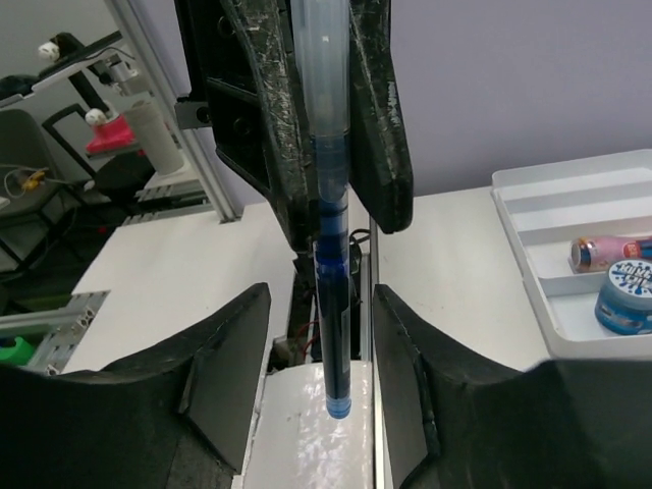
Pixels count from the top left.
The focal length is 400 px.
The camera is separated from the surface at column 336, row 119 by 83 millimetres.
Measured from the camera, the farther of the surface at column 292, row 93 and the surface at column 223, row 171 is the surface at column 223, row 171.
The picture puts the surface at column 193, row 285 at a depth of 720 millimetres.
The distance from the camera to the surface at column 434, row 36 is 623 millimetres.
Looking through the camera, the surface at column 336, row 265 is about 107 millimetres away.
The surface at column 315, row 225 is at a depth of 81 millimetres.
